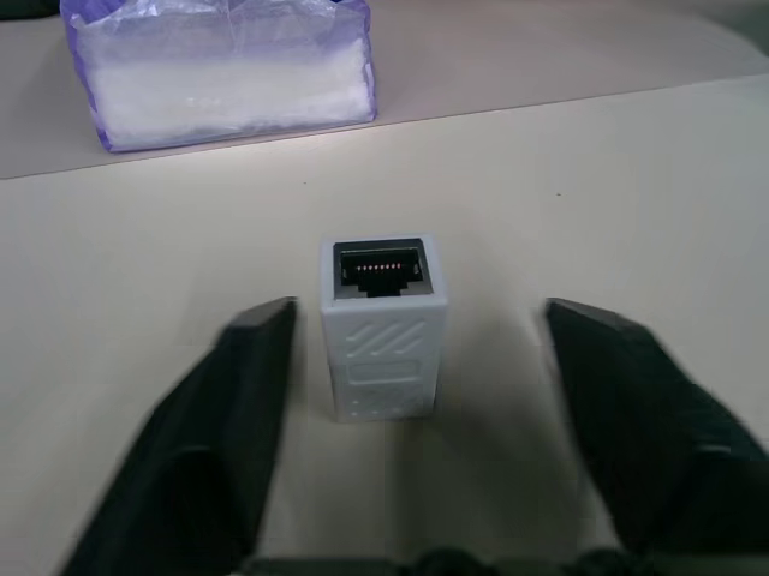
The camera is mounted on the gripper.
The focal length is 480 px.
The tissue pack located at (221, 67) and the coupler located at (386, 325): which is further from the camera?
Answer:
the tissue pack
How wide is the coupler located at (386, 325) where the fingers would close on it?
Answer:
~0.021 metres
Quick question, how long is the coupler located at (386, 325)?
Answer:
~0.035 metres
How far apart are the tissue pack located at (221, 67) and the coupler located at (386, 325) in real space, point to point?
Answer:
~0.119 metres
